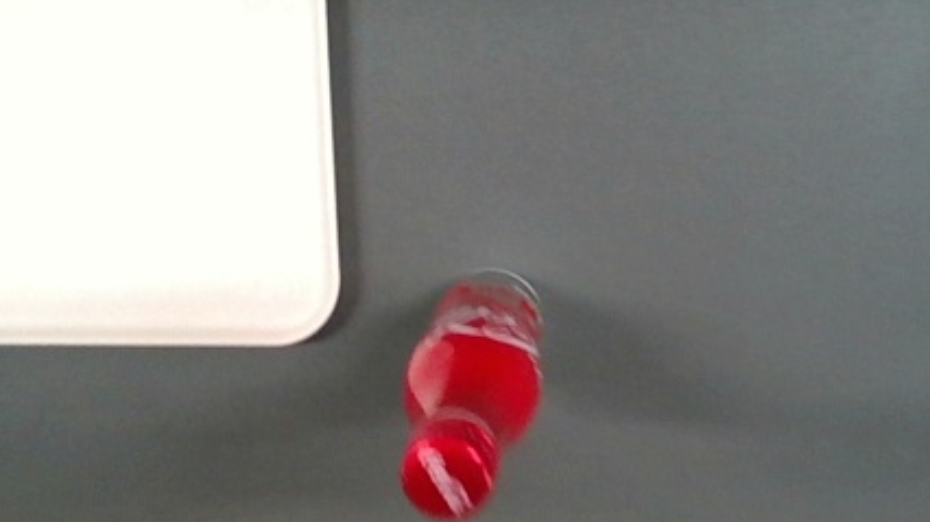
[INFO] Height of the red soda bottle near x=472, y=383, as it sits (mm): 190
